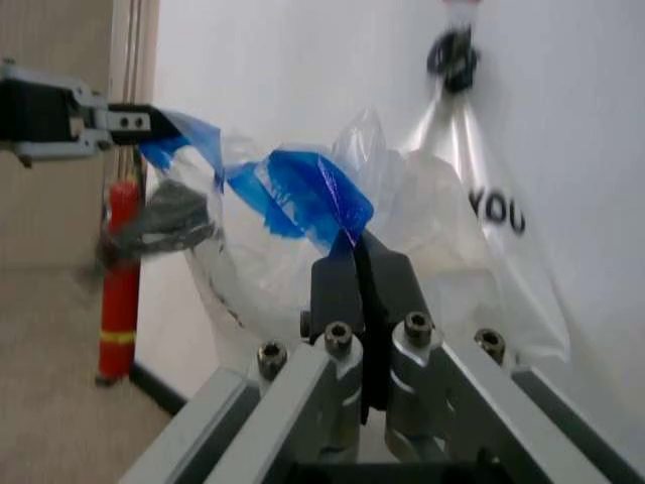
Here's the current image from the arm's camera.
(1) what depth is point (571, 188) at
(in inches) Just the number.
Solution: 15.4
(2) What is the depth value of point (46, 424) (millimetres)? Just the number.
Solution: 710
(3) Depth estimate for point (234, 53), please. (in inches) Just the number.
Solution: 27.9
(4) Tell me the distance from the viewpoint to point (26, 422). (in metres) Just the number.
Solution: 0.705
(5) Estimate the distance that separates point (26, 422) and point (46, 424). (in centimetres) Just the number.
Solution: 3.9
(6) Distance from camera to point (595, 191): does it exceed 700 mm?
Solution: Nope.
